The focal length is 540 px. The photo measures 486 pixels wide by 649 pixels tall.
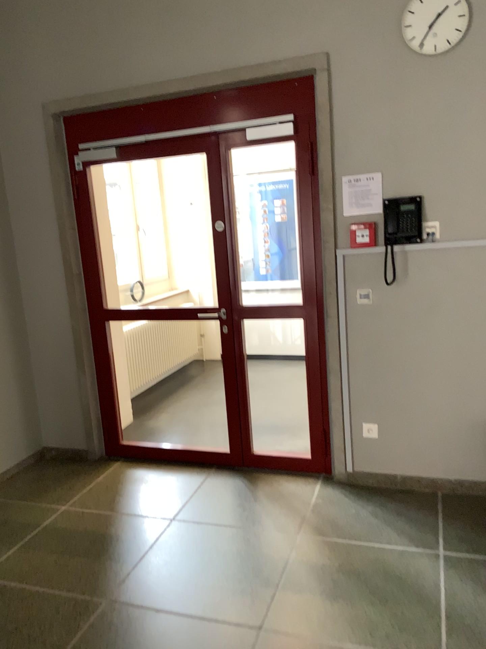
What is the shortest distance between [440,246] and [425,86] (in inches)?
32.6

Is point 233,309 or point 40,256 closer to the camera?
point 233,309

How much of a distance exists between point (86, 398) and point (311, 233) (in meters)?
2.04

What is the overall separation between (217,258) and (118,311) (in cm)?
89

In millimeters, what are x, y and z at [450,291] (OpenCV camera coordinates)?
(1141, -141, 2932)

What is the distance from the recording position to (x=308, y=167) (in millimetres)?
3012

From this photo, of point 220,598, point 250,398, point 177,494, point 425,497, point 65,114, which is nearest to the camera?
point 220,598

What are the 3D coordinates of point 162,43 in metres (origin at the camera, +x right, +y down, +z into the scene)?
(-0.48, -1.64, 3.21)

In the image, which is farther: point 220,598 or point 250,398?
point 250,398

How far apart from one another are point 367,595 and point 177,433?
7.20 feet

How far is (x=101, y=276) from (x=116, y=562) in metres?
1.90

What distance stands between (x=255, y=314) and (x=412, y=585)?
1.74 m

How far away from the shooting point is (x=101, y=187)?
4.10 metres

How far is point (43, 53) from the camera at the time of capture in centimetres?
349

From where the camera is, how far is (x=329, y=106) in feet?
9.71

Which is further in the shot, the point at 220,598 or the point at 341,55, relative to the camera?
the point at 341,55

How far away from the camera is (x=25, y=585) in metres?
2.52

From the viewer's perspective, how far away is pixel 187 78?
10.5ft

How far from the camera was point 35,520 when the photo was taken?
10.1ft

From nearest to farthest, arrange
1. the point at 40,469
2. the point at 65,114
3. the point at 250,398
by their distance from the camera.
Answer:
the point at 65,114 < the point at 40,469 < the point at 250,398

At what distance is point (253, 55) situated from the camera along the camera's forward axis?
9.98 ft

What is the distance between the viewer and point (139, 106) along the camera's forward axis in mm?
3367

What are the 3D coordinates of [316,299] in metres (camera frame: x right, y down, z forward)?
(0.44, -0.11, 3.17)
